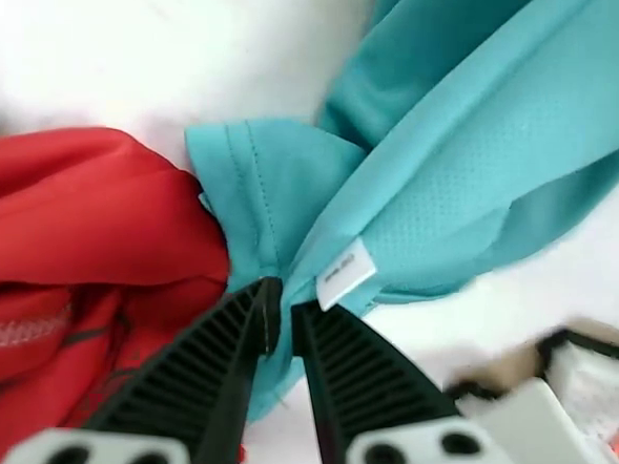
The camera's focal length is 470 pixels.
Prompt: Determine whether the spot at pixel (379, 126) is positioned at a distance of less than 0.07 metres from the camera.
Response: no

Prompt: camera to the teal shirt located at (466, 152) distance pls
A rough figure will do. Tell me briefly.
Response: The teal shirt located at (466, 152) appears at a camera distance of 0.11 metres.

Prompt: what is distance of the spot at pixel (373, 12) to the camera
A rough figure will do. Tell me briefly.
Response: From the lens, the spot at pixel (373, 12) is about 0.16 metres away.

